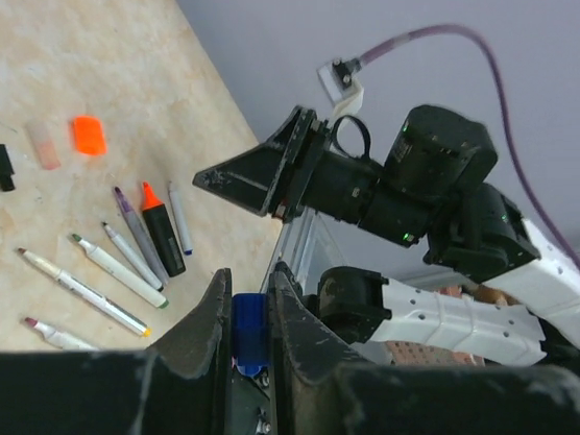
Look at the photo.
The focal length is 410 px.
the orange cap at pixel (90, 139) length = 3.5 centimeters
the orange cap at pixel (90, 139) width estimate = 2.4 centimeters
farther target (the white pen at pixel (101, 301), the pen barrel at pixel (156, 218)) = The pen barrel
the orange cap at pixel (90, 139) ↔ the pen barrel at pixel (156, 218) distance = 9.6 centimeters
